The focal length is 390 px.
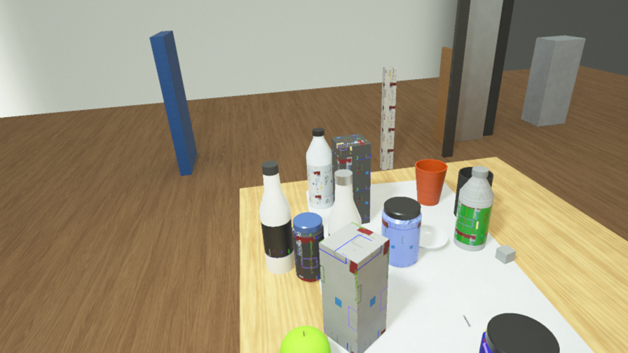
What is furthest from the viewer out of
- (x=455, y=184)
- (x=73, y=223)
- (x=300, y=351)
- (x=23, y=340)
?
(x=73, y=223)

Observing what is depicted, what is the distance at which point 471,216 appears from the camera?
78.0 cm

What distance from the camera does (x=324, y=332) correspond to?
63.8cm

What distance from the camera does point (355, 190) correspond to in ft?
2.888

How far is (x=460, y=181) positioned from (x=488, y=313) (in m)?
0.323

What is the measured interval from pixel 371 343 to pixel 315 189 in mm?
440

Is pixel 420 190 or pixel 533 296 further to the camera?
pixel 420 190

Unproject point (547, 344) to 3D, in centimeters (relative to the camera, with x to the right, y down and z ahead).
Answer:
(26.3, 18.9, 43.5)

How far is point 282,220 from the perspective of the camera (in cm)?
72.9

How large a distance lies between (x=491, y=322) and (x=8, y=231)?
108.52 inches

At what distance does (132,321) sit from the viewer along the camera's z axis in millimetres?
1615

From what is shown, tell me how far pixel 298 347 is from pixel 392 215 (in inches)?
11.99

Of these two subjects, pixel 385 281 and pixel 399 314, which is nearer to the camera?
pixel 385 281

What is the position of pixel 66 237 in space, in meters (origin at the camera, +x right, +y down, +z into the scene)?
(-1.422, 0.349, 2.221)

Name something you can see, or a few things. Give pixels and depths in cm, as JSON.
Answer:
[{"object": "bottle", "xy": [319, 171], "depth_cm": 94.9}, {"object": "jar", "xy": [402, 230], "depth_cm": 73.1}, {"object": "cup", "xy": [429, 181], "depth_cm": 94.4}]

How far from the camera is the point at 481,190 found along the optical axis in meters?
0.760

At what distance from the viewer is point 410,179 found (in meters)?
1.124

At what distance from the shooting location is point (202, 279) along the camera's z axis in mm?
1834
